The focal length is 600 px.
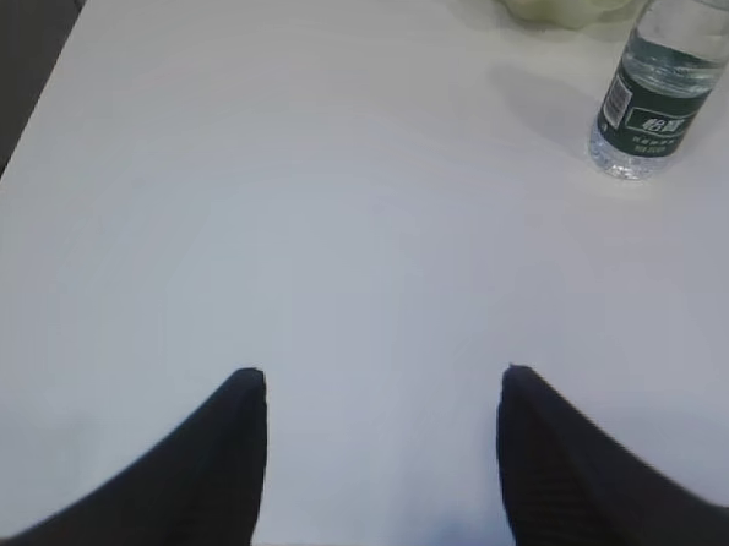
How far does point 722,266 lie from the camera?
0.392 meters

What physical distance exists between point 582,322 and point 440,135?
0.582 ft

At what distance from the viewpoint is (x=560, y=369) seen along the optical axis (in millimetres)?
355

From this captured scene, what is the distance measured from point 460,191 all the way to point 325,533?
23.9 centimetres

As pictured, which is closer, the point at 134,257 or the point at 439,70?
the point at 134,257

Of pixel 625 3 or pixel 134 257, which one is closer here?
pixel 134 257

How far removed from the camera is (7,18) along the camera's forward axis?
3.871 feet

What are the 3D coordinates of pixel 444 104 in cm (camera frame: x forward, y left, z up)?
(47.5, -6.3, 13.4)

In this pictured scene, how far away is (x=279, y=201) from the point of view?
42.3cm

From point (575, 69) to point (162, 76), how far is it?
0.340 meters

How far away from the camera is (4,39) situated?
3.890 feet

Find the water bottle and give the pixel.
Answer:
[664, 82]

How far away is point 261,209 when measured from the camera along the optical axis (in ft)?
1.376

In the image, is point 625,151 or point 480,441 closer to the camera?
point 480,441

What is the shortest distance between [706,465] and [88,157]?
445mm

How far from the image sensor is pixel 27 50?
4.093 ft

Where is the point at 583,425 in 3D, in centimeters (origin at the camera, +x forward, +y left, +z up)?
(9.4, -3.4, -2.4)

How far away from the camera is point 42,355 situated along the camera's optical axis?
0.363 meters
